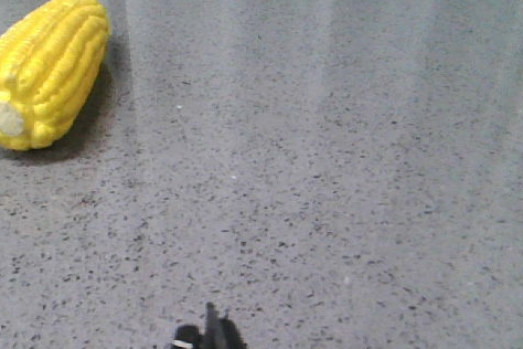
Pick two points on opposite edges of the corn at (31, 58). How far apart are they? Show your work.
Real size ≈ 5.3 cm
Opposite edges: (5, 32), (81, 108)
Size in pixels = √((81 - 5)² + (108 - 32)²) = 107 px
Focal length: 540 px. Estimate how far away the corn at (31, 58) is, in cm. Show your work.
Distance from the camera = focal length · real size / size in pixels = 540 · 5.3 / 107 = 26.7 cm
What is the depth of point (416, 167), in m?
0.258
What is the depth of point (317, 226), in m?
0.222
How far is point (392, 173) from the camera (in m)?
0.254
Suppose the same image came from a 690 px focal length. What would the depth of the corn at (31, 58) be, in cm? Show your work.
Distance from the camera = focal length · real size / size in pixels = 690 · 5.3 / 107 = 34.2 cm
